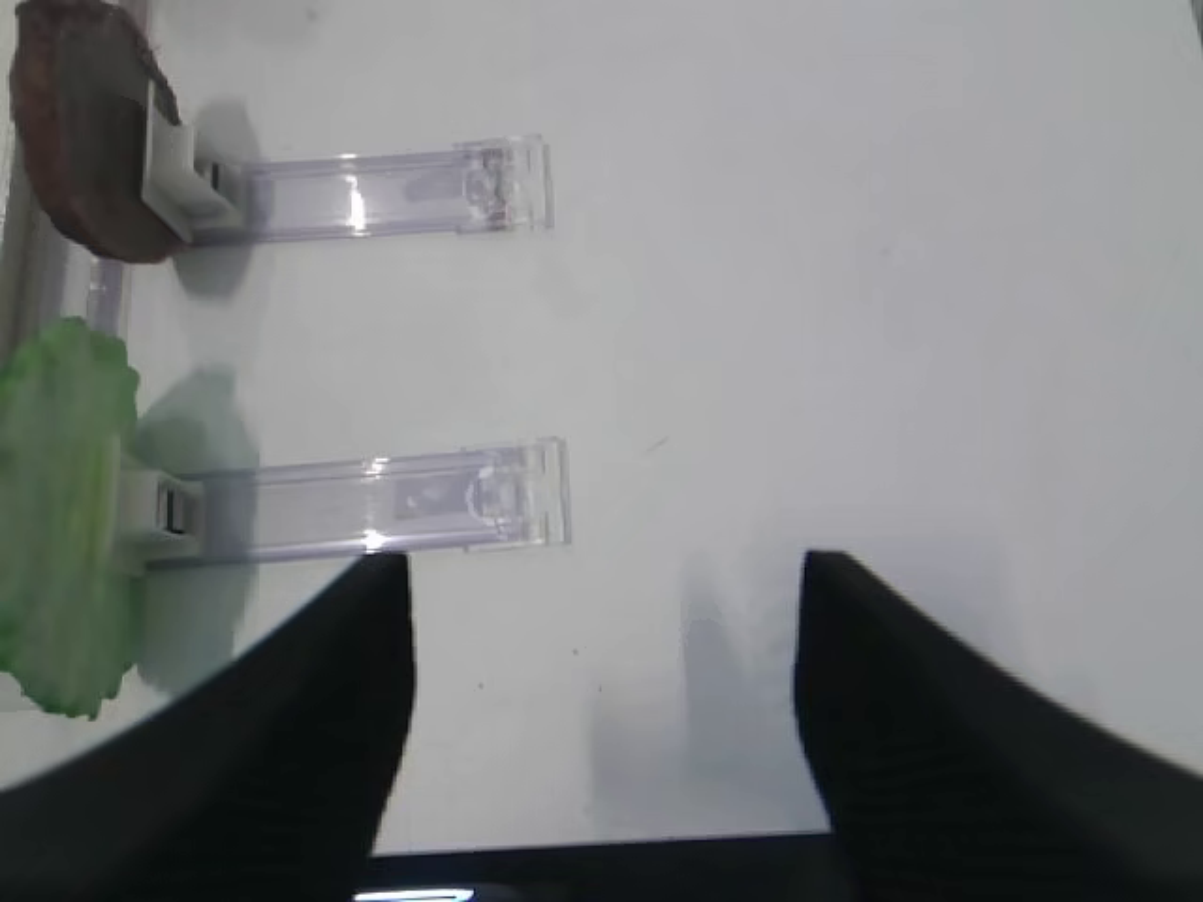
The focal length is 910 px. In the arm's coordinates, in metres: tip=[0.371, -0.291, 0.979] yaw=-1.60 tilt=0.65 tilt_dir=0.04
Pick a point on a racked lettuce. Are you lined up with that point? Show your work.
Racked lettuce: at (61, 510)
Where the gripper would land if lowered vertically: (627, 652)
Offset right in the picture ~ -0.160 m
Offset up in the picture ~ 0.037 m
Picture right, in the arm's axes = (cos(yaw), sin(yaw)) = (cos(-1.60), sin(-1.60)) = (-0.029, -1.000)
Picture up, in the arm's axes = (-sin(yaw), cos(yaw)) = (1.000, -0.029)
Move = offset right * picture right + offset up * picture up = -0.160 * (-0.029, -1.000) + 0.037 * (1.000, -0.029) = (0.042, 0.159) m
Target = tip + move = (0.371, -0.291) + (0.042, 0.159) = (0.413, -0.132) m
Length of the move = sqrt(0.042**2 + 0.159**2) = 0.164 m
Lined up (within 0.02 m)? 0.164 >= 0.02, so no
